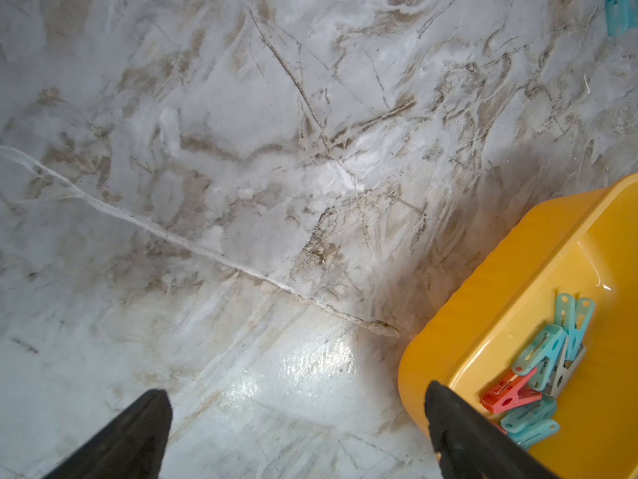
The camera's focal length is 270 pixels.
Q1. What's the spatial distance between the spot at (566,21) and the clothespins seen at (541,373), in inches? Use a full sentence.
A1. Measured point to point, the spot at (566,21) and the clothespins seen at (541,373) are 11.5 in apart.

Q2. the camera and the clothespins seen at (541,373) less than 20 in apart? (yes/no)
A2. yes

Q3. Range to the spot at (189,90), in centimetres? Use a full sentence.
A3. From the viewpoint of this photo, the spot at (189,90) is 17.5 cm away.

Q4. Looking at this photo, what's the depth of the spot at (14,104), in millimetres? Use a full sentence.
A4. Relative to the camera, the spot at (14,104) sits at a depth of 148 mm.

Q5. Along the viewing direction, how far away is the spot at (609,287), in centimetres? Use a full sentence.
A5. Along the camera's viewing axis, the spot at (609,287) is 27.4 cm out.

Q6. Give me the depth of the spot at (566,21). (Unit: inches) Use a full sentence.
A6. The distance from the camera to the spot at (566,21) is 10.1 in.

